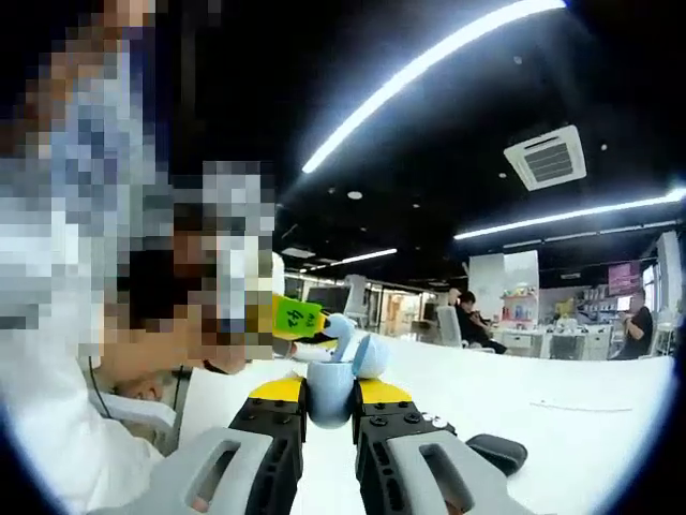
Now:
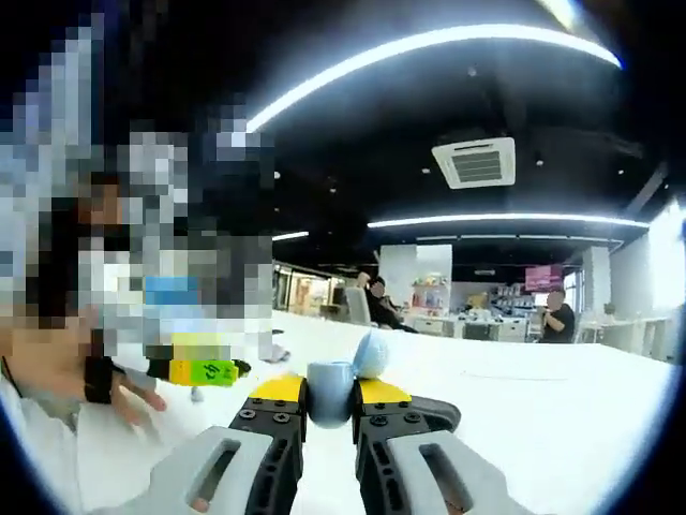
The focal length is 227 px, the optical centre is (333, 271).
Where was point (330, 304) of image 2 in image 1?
[421, 319]
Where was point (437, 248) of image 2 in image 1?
[524, 255]
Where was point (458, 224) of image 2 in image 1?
[540, 227]
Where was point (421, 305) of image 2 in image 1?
[511, 318]
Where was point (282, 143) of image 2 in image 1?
[359, 162]
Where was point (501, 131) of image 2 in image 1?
[563, 120]
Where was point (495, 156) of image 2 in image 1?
[563, 148]
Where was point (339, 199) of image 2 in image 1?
[422, 213]
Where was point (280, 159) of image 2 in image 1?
[359, 178]
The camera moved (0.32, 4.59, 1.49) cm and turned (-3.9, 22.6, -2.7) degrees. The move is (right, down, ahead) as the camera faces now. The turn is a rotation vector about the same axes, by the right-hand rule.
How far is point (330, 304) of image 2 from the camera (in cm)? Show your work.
Same point in image 1: (421, 319)
Lens distortion: small
Corrected for the turn = (421, 319) rotated by (3.9, -22.6, 2.7) degrees = (325, 302)
Parallax in x = 325 - 330 = -5 px, too small to triangulate
Depth by eye ≈ 571.5 cm
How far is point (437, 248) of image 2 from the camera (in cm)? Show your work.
Same point in image 1: (524, 255)
Lens distortion: too large to triangulate
Depth by eye ≈ 404.9 cm
